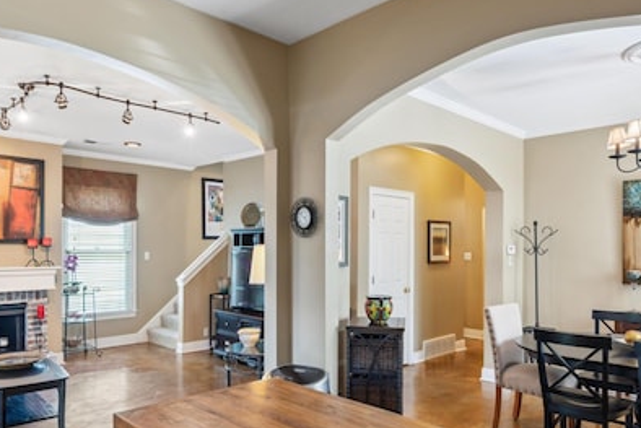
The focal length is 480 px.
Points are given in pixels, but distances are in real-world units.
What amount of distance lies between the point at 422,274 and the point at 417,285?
180 millimetres

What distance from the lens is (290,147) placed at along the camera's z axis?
3.51m

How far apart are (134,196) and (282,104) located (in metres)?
4.54

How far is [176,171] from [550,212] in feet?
18.0

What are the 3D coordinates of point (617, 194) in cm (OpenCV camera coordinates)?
(315, -19, 515)

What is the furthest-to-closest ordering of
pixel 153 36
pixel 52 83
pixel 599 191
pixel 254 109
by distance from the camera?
1. pixel 599 191
2. pixel 52 83
3. pixel 254 109
4. pixel 153 36

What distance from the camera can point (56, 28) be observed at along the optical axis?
2.36 meters

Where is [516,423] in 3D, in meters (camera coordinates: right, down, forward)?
(1.63, 1.75, 3.87)

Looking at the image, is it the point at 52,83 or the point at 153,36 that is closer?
the point at 153,36

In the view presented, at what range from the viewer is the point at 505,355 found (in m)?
3.79

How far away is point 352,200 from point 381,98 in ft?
7.94

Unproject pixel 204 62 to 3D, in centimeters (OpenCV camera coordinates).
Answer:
(-71, -92, 300)

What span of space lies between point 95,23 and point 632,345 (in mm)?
3778

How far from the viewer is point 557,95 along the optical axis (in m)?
4.40

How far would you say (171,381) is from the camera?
508cm

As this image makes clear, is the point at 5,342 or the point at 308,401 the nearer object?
the point at 308,401

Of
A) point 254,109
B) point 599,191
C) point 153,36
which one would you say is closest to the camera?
point 153,36

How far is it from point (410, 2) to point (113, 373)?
16.3 feet

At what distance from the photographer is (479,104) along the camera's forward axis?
4.68 m

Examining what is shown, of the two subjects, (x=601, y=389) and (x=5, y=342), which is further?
(x=5, y=342)

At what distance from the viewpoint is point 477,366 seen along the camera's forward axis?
18.9ft

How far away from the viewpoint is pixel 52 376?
141 inches

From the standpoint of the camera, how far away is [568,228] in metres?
5.42
